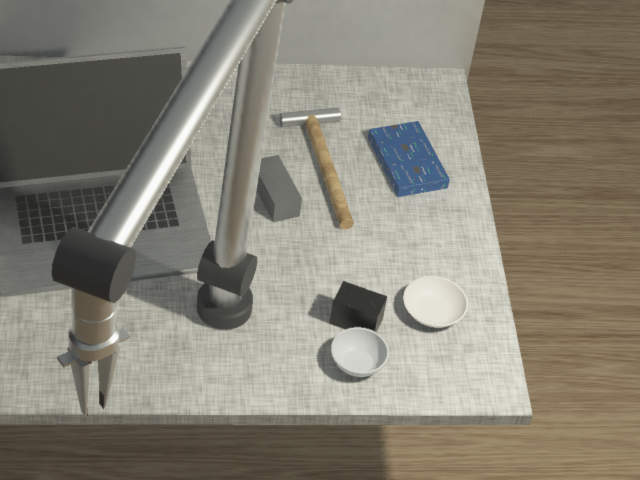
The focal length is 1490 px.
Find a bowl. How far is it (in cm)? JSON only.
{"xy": [359, 351], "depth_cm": 238.7}
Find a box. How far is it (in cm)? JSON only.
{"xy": [408, 159], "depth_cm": 266.9}
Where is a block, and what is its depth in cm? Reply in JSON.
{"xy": [278, 190], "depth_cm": 255.7}
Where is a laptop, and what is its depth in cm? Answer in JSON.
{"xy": [82, 159], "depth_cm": 256.3}
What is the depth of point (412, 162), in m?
2.665
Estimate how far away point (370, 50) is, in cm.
284.2
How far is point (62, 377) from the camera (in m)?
2.302
